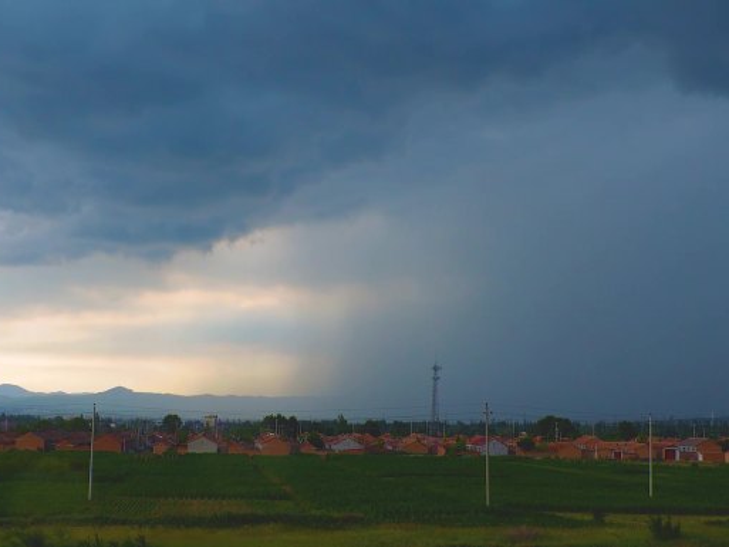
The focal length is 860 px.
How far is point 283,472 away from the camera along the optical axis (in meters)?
64.4

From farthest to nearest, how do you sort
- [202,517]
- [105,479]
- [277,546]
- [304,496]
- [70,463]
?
[70,463] > [105,479] > [304,496] > [202,517] > [277,546]

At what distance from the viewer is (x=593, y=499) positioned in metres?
45.4

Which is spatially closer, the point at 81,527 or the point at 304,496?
the point at 81,527

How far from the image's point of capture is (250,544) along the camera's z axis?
28679mm

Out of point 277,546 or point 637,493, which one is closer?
point 277,546

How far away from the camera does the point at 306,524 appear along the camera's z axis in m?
33.2

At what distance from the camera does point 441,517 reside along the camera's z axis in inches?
1402

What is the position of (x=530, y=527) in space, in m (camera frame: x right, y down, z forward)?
(6.25, 9.59, 32.49)

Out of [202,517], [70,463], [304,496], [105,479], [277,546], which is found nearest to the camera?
[277,546]

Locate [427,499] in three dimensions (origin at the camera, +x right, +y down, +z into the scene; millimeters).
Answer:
(3144, 11401, 43418)

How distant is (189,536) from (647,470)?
50.2m

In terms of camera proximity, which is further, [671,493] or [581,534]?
[671,493]

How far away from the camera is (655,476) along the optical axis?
211ft

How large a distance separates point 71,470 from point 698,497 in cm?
4161

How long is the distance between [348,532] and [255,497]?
43.8 feet

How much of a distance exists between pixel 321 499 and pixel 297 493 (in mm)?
3950

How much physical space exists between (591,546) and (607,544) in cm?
85

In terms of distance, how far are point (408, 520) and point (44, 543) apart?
48.0ft

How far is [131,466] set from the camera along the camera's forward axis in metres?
66.7

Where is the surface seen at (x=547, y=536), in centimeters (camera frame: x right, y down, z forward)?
(656, 943, 3092)

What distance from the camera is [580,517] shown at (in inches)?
1496

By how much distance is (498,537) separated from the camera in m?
30.5
